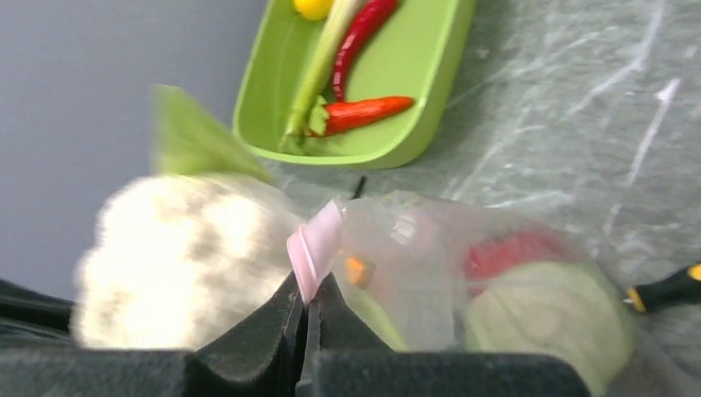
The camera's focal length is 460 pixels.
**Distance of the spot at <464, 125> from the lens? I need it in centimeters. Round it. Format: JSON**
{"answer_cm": 49}

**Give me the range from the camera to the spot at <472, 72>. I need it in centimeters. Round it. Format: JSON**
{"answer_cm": 51}

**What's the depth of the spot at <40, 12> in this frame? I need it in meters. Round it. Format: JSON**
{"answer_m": 0.53}

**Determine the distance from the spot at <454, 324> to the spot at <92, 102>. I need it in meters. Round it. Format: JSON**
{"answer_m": 0.55}

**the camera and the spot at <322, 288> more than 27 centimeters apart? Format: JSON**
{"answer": false}

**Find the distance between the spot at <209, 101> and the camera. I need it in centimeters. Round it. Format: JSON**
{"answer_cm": 72}

